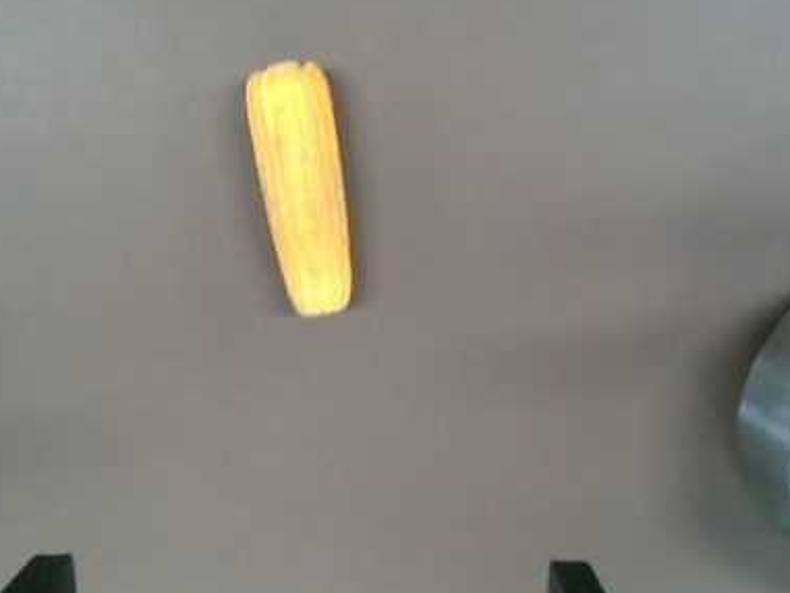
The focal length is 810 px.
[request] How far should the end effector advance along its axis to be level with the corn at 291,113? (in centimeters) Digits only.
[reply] 32.3
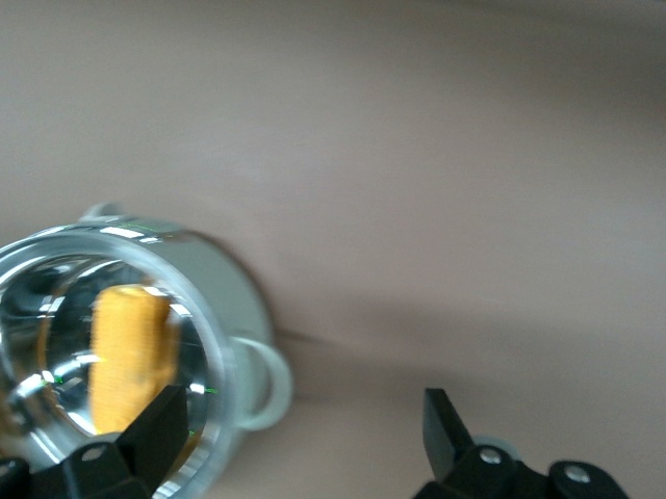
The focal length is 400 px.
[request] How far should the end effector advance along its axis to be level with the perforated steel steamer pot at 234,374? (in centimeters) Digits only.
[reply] 12.5
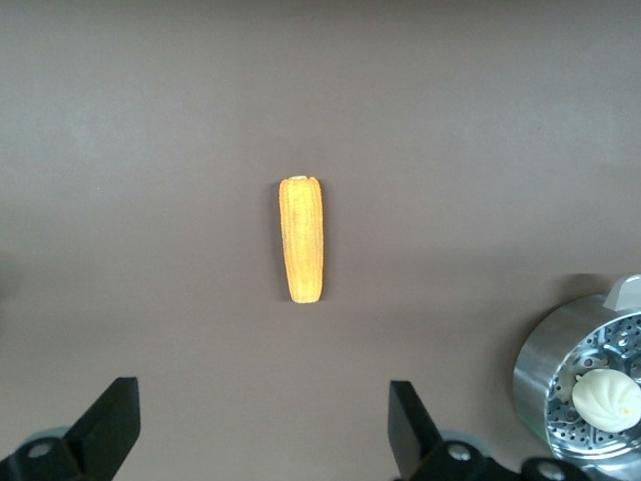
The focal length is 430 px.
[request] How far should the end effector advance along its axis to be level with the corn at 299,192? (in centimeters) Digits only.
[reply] 34.5
